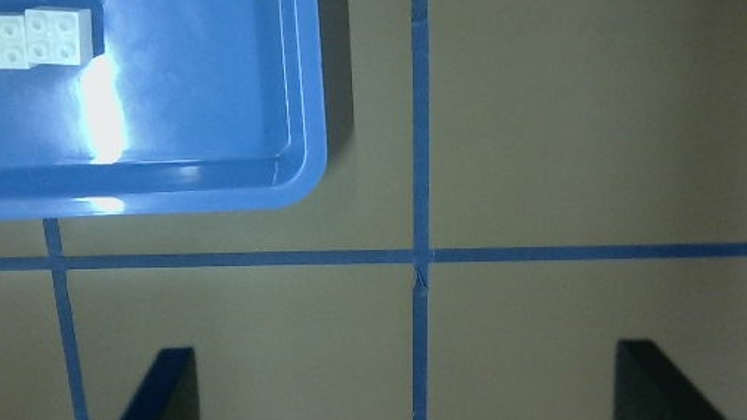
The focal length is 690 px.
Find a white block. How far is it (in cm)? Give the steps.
Position in the image: (56, 30)
Endpoints: (25, 36), (90, 36)
Size in pixels = 90 − 25 = 65 px
True size ≈ 3.6 cm
Distance from the camera = focal length × true size / size in pixels = 690 × 3.6 / 65 = 38.2 cm
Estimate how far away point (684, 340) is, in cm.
46.4
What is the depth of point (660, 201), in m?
0.44
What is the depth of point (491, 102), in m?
0.43
